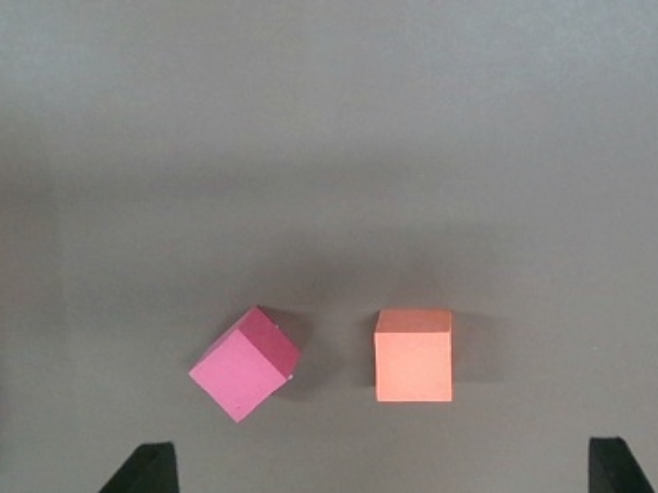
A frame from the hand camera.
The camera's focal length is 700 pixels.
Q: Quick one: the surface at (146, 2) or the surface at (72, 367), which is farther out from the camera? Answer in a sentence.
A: For the surface at (72, 367) versus the surface at (146, 2), the deeper object is the surface at (72, 367).
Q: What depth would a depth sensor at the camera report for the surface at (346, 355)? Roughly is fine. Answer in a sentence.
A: Along the camera's viewing axis, the surface at (346, 355) is 0.64m out.
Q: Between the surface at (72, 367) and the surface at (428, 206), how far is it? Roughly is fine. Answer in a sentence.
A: A straight line from the surface at (428, 206) to the surface at (72, 367) would be 0.36m long.
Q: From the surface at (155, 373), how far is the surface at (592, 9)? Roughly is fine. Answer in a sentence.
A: A straight line from the surface at (155, 373) to the surface at (592, 9) would be 0.50m long.
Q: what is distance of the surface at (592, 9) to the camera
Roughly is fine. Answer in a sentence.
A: Relative to the camera, the surface at (592, 9) sits at a depth of 0.53m.
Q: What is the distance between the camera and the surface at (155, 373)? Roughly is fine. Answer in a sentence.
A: The camera is separated from the surface at (155, 373) by 0.67m.
